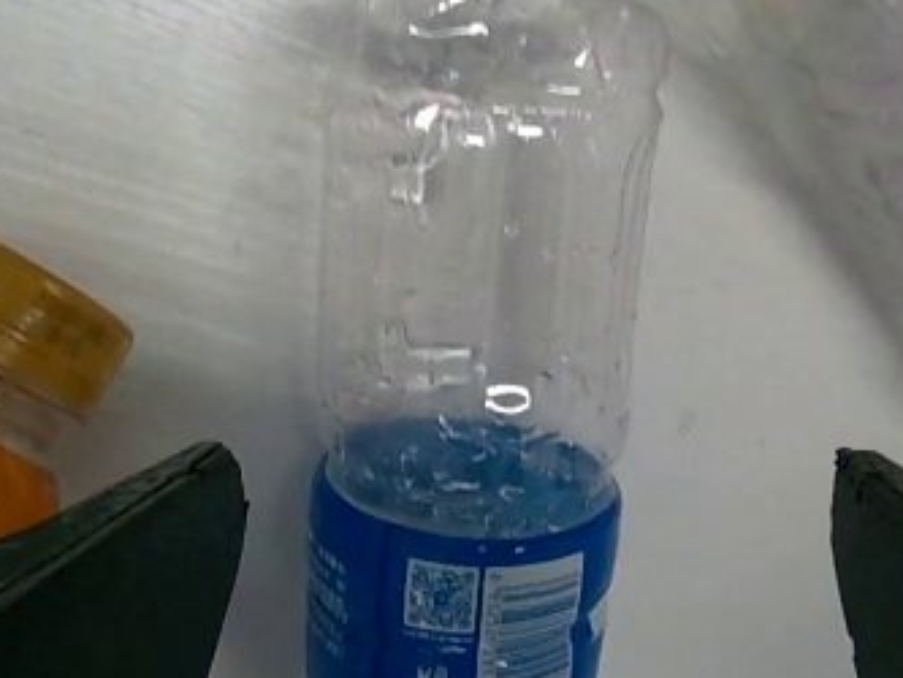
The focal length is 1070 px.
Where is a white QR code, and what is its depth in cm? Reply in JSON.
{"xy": [437, 587], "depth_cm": 19.3}
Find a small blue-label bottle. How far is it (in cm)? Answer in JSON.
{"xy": [492, 112], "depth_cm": 23.7}
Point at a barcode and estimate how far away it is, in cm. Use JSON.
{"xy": [527, 606], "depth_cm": 19.8}
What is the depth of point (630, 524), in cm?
28.0
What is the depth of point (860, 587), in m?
0.135
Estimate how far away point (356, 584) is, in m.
0.199
